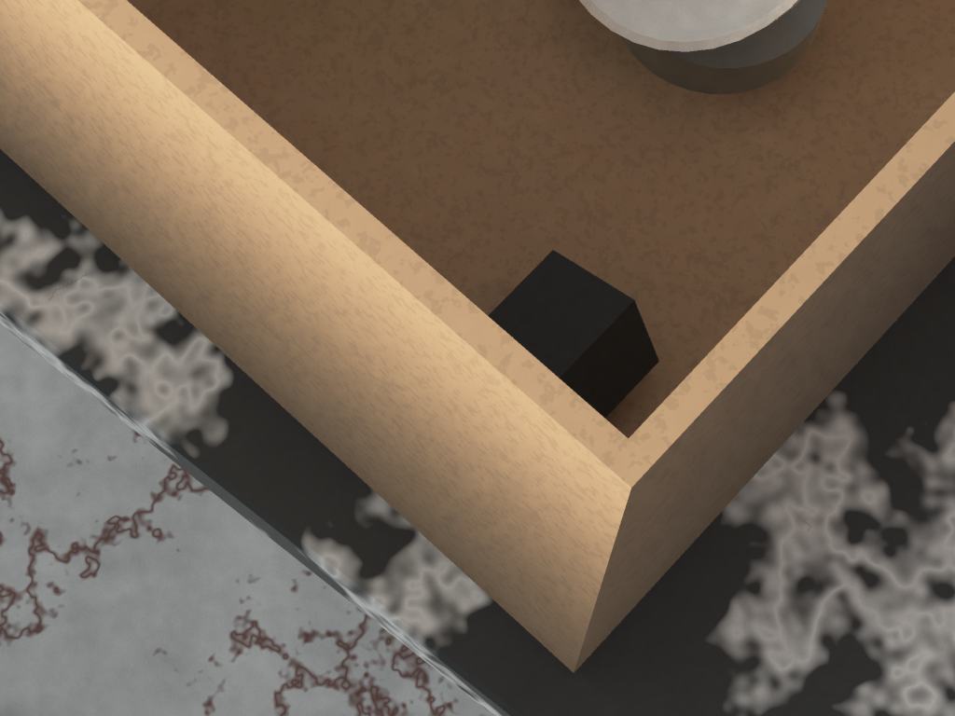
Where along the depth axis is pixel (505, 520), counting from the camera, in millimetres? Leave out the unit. 504
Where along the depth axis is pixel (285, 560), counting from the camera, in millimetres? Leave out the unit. 1310
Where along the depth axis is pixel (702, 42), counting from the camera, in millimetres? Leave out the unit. 612
